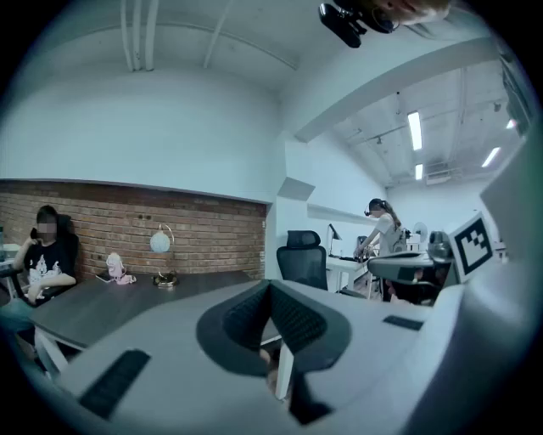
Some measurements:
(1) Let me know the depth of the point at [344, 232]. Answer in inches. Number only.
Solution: 86.2
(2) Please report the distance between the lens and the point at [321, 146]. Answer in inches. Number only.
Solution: 73.5
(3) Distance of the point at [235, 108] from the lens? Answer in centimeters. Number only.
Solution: 110.8
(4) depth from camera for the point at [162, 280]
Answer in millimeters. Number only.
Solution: 619
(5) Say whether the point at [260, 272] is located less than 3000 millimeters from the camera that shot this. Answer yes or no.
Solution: yes
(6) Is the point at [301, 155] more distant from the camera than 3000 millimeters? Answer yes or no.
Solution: no
